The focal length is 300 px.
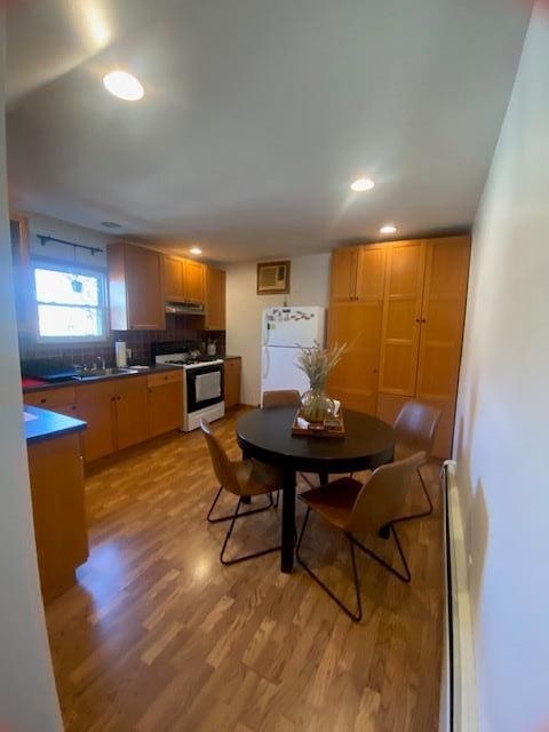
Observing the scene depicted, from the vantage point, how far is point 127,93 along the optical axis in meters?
1.34

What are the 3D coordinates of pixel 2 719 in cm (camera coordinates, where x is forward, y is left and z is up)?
(58, 52, -68)

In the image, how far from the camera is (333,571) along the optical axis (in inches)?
69.4

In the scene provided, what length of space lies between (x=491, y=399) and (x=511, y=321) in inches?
16.4

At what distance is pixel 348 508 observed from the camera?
5.52 feet

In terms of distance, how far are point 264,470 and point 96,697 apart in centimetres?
120

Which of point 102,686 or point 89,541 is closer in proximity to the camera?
point 102,686

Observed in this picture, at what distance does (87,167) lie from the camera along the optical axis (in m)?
2.01

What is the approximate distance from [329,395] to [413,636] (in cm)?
256

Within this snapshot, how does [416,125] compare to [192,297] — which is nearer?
[416,125]

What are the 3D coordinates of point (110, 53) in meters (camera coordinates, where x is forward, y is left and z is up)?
(1.14, 0.61, 1.17)

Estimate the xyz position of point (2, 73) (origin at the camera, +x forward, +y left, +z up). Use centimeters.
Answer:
(56, 50, 54)

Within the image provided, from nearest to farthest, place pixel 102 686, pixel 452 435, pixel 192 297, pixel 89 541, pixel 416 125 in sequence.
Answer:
pixel 102 686 < pixel 416 125 < pixel 89 541 < pixel 452 435 < pixel 192 297

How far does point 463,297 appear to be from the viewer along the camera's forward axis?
3006 millimetres

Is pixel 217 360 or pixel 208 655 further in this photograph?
pixel 217 360

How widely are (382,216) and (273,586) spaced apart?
9.76ft

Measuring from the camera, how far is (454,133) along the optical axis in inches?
61.6

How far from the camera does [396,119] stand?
1.48 metres

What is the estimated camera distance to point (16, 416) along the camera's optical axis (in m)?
0.60

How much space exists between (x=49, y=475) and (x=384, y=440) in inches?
70.1

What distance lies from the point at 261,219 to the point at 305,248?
1308mm

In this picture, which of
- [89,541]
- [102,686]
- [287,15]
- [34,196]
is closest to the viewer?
[287,15]

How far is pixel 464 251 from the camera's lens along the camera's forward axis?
9.73 feet
